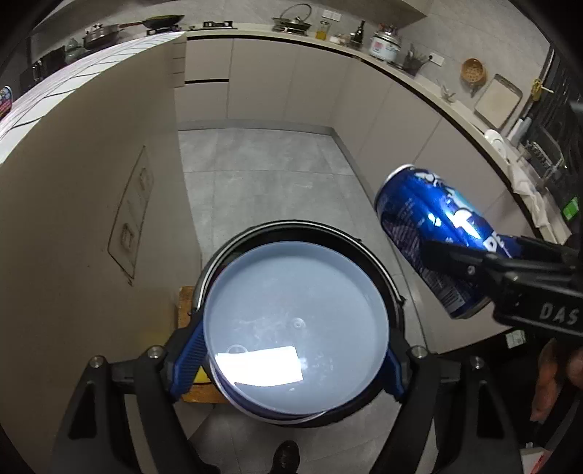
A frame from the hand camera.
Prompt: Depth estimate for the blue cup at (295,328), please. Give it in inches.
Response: 3.2

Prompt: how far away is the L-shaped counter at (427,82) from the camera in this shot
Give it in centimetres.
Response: 95.9

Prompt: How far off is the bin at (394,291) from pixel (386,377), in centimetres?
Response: 19.5

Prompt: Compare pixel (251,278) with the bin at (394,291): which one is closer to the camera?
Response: pixel (251,278)

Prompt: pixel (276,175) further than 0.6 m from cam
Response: yes

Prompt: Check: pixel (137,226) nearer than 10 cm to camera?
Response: no

